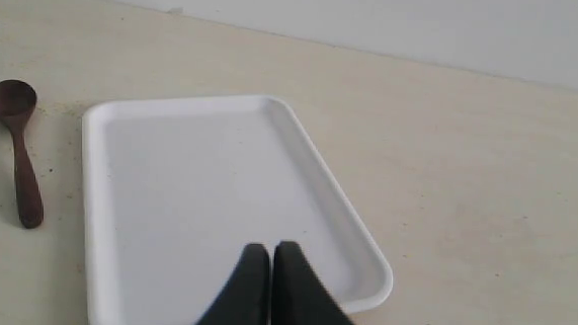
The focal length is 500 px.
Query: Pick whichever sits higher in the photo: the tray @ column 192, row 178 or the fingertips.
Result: the tray @ column 192, row 178
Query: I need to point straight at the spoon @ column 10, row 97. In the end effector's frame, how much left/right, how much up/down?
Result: 0.232 m left; 0.045 m down
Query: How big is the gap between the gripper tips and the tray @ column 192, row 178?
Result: 0.302 m
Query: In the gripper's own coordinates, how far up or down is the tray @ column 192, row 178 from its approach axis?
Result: 0.099 m down
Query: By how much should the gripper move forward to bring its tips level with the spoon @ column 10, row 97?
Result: 0.337 m
